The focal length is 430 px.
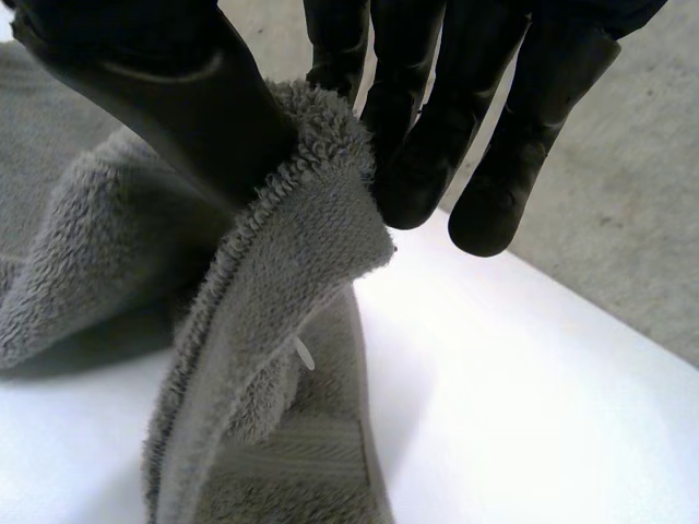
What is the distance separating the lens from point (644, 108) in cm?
53.1

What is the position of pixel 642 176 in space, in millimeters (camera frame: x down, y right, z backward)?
(-106, 384, -551)

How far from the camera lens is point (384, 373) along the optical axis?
279 millimetres

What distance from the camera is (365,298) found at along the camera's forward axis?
1.136 feet

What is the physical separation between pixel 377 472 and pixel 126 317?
15.0cm

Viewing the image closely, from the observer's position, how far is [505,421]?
0.953 feet

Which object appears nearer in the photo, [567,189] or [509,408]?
[509,408]

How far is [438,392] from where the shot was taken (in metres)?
0.286

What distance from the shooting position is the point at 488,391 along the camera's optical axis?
0.312 m

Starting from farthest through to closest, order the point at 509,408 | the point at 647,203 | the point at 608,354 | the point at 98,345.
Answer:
1. the point at 647,203
2. the point at 608,354
3. the point at 509,408
4. the point at 98,345

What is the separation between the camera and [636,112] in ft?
1.758

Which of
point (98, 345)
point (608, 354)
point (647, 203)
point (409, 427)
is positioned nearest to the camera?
point (98, 345)

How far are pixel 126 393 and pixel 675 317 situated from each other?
2.194ft

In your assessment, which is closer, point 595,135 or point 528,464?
point 528,464

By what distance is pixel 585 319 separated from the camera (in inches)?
21.14

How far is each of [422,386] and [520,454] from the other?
74 mm

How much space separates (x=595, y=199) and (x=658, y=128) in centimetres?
10.8

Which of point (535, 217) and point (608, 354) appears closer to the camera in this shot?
point (608, 354)

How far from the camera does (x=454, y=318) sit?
1.258 ft

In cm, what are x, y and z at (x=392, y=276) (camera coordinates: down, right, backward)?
(1.7, 4.3, -40.0)

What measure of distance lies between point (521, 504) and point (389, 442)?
84mm

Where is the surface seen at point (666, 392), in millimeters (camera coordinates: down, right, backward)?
(145, 346, -459)
